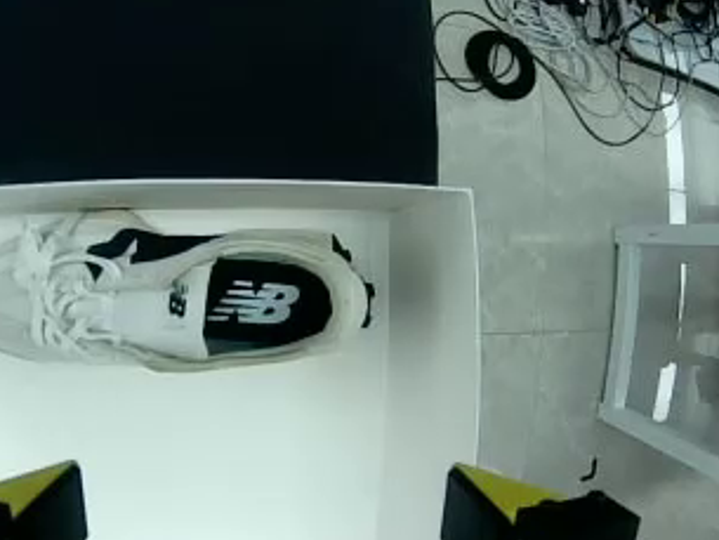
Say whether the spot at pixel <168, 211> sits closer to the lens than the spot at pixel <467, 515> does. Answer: no
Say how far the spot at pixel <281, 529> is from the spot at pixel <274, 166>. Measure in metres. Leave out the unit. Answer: 0.296
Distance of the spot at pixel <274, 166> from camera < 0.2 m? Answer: no
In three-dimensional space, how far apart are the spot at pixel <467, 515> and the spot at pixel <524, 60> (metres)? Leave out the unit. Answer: 1.395
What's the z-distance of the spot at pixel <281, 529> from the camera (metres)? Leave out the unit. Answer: 0.374
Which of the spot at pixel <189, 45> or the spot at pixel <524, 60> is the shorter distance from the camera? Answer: spot at pixel <189, 45>
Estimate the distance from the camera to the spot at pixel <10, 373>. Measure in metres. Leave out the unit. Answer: 0.322
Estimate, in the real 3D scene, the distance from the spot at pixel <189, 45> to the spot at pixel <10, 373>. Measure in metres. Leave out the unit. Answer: 0.305
